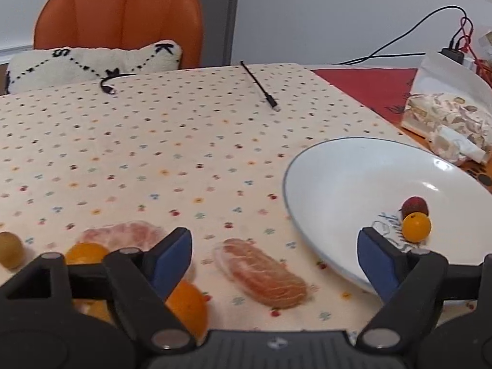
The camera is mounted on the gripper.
Rotate this picture by 180°. Which side is the green-brown fruit near (8,249) on relative to the peeled citrus segment, left or right?
Right
If the robot exchanged the positions of the peeled citrus segment and the green-brown fruit near (8,249), would the green-brown fruit near (8,249) appear on the left or right of the peeled citrus segment?
Right
